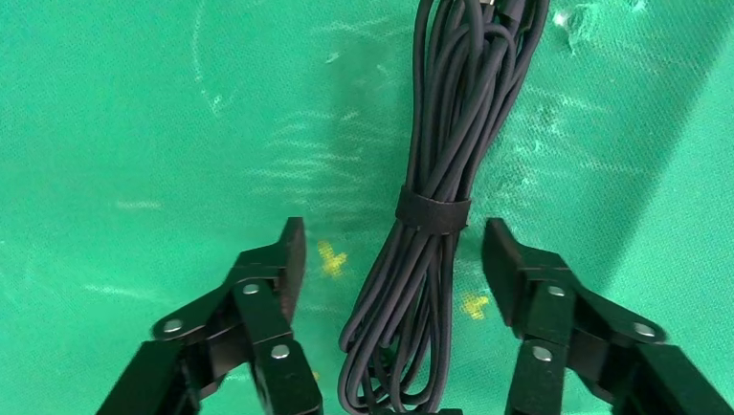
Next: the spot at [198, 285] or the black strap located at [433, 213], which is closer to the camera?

black strap located at [433, 213]

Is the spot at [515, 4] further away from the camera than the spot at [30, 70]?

No.

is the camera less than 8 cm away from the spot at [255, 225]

No.

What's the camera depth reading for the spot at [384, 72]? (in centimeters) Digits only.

15.9

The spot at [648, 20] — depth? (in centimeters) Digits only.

15.1

